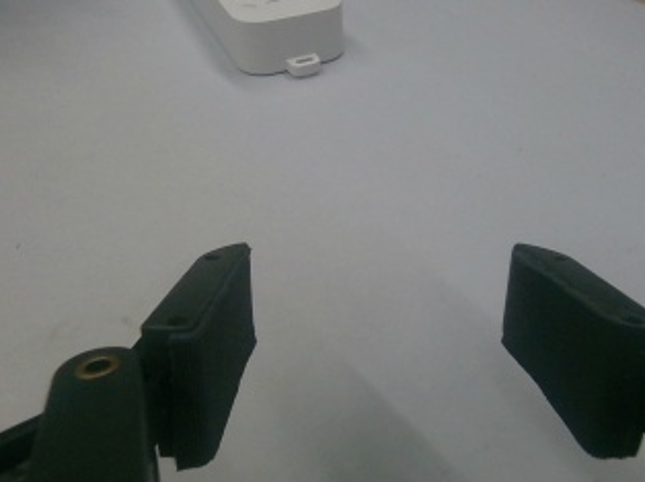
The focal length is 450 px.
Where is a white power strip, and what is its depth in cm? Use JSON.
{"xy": [280, 35], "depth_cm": 24.8}
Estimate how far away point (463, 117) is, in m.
0.236
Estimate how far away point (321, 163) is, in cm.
21.0
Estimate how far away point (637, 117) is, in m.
0.237
